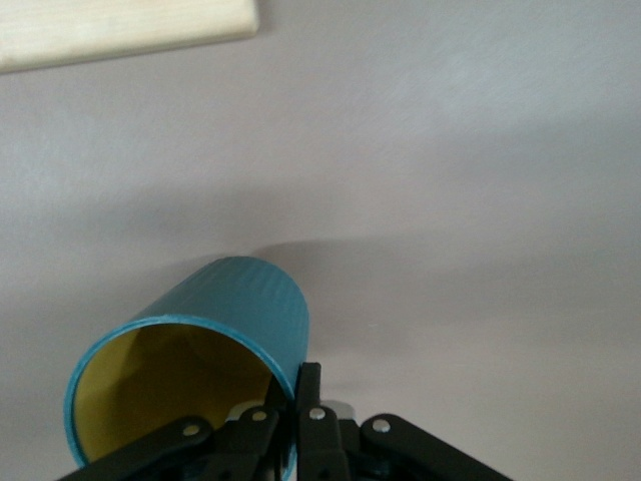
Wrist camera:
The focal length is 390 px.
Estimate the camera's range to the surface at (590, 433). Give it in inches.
11.1
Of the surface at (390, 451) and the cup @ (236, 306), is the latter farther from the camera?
yes
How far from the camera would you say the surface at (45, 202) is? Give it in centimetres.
24.0
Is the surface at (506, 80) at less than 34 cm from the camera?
yes
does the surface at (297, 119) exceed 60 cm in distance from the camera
no
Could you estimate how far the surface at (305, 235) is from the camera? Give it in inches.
9.7
